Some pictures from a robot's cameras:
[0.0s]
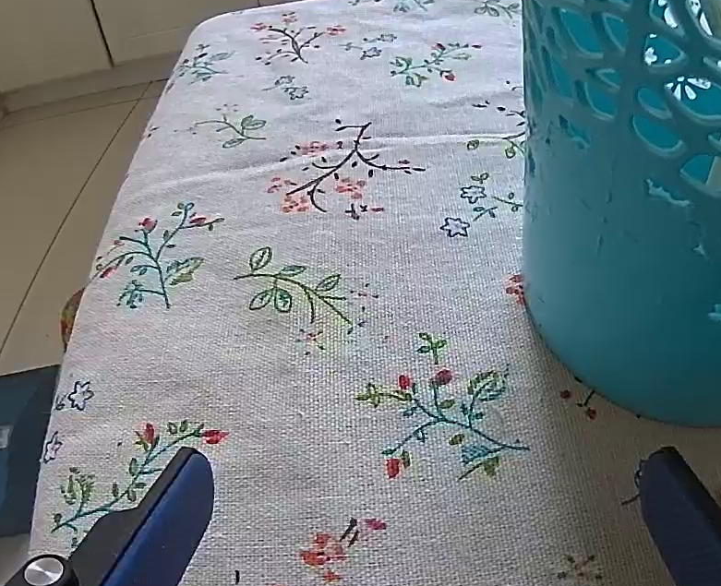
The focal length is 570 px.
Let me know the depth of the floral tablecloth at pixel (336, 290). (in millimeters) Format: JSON {"estimate_mm": 168}
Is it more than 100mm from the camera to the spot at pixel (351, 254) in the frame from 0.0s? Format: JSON {"estimate": true}
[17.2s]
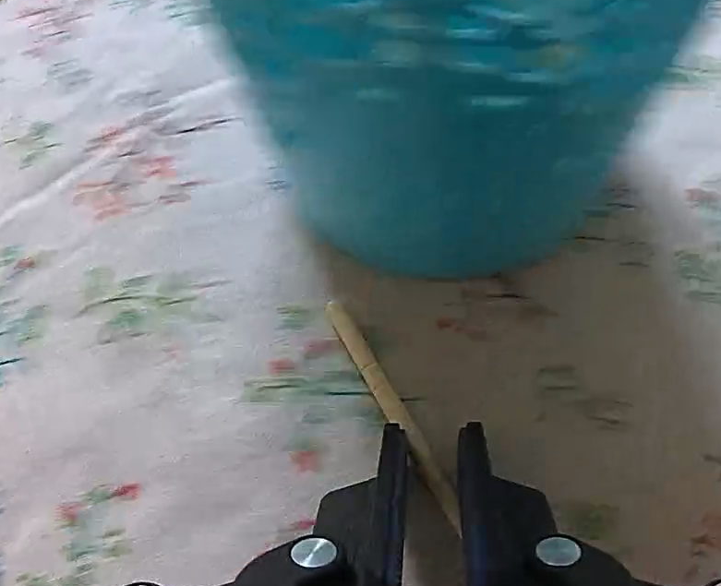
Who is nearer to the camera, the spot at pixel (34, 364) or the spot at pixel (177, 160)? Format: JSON {"estimate": "spot at pixel (34, 364)"}
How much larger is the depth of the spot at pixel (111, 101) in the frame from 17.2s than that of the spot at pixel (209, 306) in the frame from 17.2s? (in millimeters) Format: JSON {"estimate_mm": 41}
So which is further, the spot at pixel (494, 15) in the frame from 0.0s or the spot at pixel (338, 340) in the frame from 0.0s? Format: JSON {"estimate": "spot at pixel (494, 15) in the frame from 0.0s"}
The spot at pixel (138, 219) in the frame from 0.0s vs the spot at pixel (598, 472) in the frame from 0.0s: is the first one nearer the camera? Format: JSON {"estimate": false}
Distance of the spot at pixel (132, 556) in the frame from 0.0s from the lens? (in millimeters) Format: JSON {"estimate_mm": 78}
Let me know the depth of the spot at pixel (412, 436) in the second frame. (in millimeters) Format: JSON {"estimate_mm": 139}
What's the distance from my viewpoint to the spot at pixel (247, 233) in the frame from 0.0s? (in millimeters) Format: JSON {"estimate_mm": 187}
